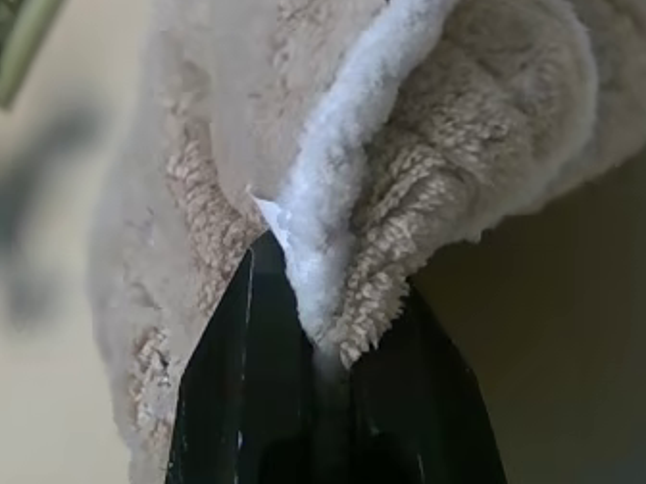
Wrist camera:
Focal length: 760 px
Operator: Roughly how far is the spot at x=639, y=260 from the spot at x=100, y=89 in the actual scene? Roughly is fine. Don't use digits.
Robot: Twenty-eight centimetres.
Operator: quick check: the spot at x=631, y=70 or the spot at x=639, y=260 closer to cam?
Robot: The spot at x=631, y=70.
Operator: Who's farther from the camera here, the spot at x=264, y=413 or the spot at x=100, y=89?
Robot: The spot at x=100, y=89.
